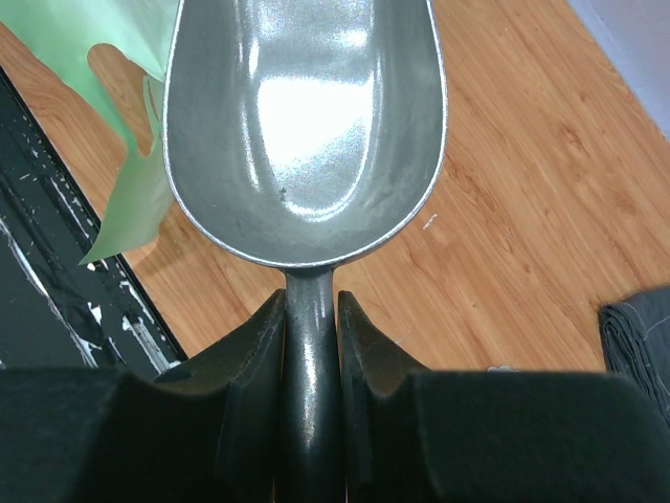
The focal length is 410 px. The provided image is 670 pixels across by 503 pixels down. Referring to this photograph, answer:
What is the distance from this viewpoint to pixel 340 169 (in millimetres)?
145

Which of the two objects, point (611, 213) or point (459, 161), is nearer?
point (459, 161)

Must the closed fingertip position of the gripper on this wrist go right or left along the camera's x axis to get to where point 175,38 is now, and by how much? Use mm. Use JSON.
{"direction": "left", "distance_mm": 39}

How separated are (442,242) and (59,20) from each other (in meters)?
0.389

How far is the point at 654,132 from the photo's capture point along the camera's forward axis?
0.591m

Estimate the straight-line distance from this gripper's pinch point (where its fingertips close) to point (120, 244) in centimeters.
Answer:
26.2

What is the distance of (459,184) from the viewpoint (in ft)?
1.605

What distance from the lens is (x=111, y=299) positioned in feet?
1.217

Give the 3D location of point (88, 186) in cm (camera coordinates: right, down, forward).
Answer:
(-23.3, -6.0, 38.6)

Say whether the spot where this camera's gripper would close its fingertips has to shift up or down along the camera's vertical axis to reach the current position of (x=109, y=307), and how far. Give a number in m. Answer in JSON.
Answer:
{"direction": "down", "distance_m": 0.034}

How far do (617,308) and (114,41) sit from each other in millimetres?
562

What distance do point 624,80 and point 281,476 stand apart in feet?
2.419

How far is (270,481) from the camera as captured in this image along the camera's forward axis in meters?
0.104

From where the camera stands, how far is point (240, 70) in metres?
0.141

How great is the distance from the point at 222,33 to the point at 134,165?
6.95 inches

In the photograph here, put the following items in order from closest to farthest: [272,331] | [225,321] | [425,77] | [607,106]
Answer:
[272,331] < [425,77] < [225,321] < [607,106]

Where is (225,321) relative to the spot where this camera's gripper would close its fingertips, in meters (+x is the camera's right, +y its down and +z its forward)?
(-0.096, 0.050, 0.242)

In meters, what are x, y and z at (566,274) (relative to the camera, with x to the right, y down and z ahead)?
(0.291, 0.031, 0.501)

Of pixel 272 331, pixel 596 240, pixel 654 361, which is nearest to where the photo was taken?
pixel 272 331

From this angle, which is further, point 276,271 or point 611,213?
point 611,213

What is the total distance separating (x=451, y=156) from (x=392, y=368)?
17.97 inches

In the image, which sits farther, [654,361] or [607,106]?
[607,106]

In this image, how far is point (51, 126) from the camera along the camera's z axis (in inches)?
15.34

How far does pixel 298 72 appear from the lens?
0.145 metres

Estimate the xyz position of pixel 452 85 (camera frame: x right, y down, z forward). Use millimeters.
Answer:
(155, -209, 518)

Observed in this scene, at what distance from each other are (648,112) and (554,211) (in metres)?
0.254

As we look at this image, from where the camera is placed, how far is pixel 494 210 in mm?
494
